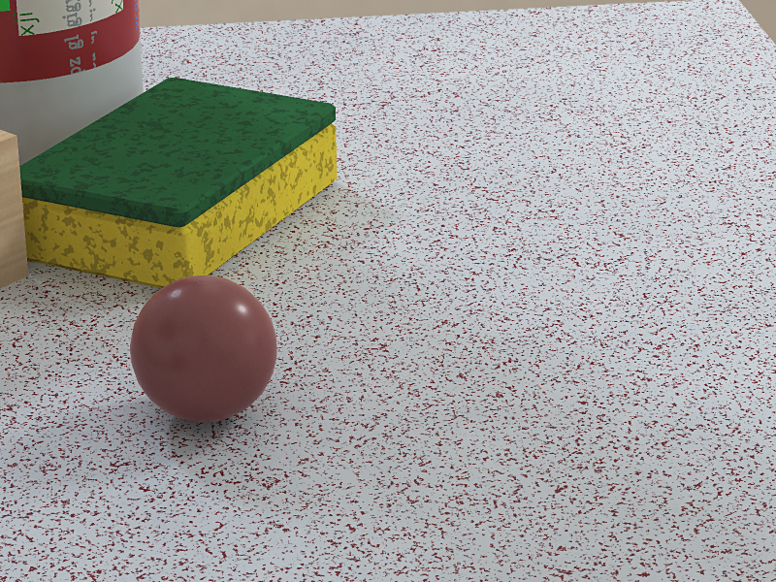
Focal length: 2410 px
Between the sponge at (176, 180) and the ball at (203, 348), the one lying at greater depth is the sponge.
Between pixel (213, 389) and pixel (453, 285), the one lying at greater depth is pixel (453, 285).
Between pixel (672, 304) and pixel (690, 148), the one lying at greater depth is pixel (690, 148).
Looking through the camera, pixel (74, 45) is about 79.2 cm away.
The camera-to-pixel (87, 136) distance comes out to 77.7 cm.
